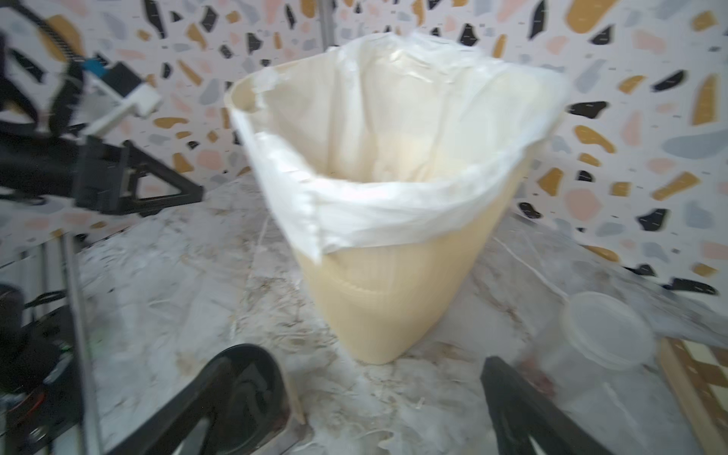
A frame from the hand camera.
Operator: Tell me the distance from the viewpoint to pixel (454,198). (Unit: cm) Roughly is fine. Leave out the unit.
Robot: 12
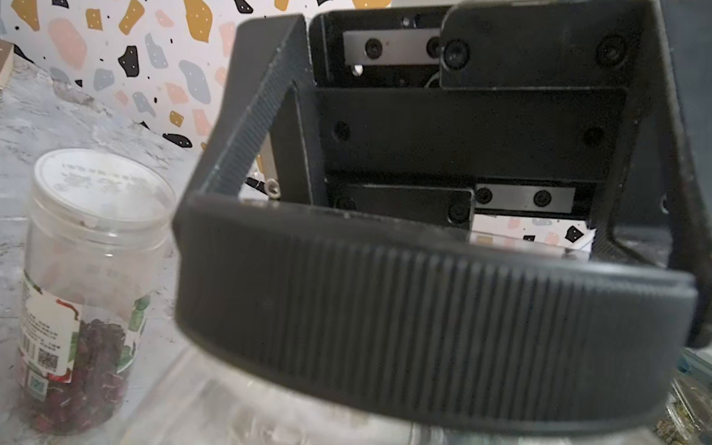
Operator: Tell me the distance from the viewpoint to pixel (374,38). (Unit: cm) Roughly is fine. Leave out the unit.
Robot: 14
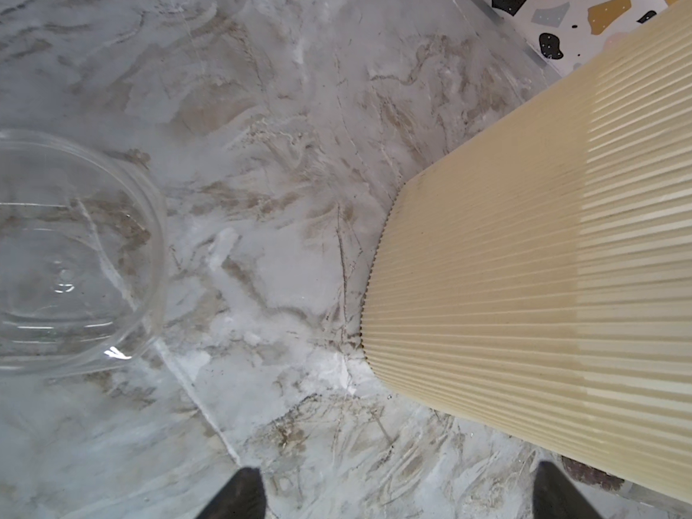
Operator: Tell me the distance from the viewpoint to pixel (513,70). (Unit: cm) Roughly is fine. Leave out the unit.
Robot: 47
